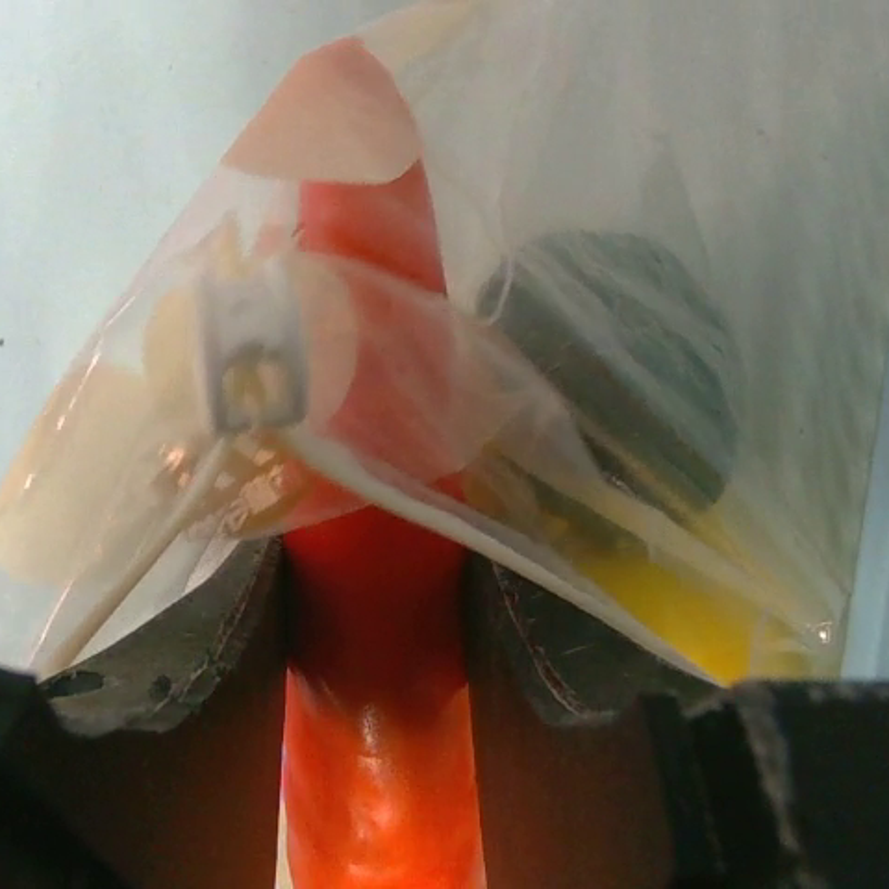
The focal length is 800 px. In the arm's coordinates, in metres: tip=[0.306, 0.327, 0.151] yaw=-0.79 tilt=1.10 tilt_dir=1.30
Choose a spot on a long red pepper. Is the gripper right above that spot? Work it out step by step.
Long red pepper: pixel (376, 776)
Where the gripper would land: (695, 503)
Offset right in the image: about 0.014 m, after correcting for the viewing angle (in raw pixels, the point is left of the landing spot)
Offset up in the image: about -0.037 m
Image right, in the arm's axes = (cos(yaw), sin(yaw)) = (cos(-0.79), sin(-0.79)) = (0.704, -0.710)
Image up, in the arm's axes = (-sin(yaw), cos(yaw)) = (0.710, 0.704)
Move = offset right * image right + offset up * image up = 0.014 * (0.704, -0.710) + (-0.037) * (0.710, 0.704) = (-0.016, -0.036) m
Target = tip + move = (0.306, 0.327) + (-0.016, -0.036) = (0.290, 0.291) m
Distance to move = sqrt((-0.016)^2 + (-0.036)^2) = 0.039 m
Lined up (within 0.02 m)? 0.039 >= 0.02, so no
